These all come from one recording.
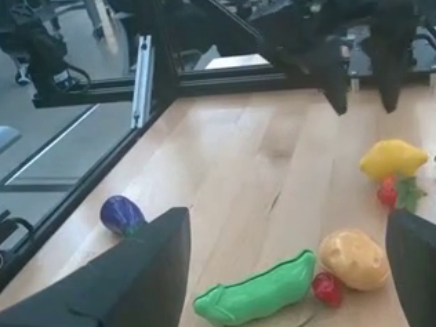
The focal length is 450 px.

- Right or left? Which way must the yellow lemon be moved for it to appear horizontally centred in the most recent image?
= left
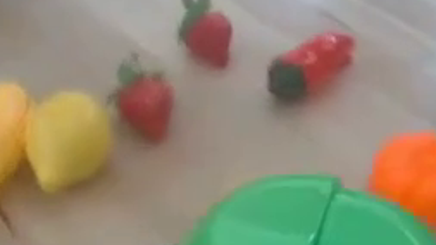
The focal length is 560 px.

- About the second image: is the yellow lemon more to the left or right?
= left
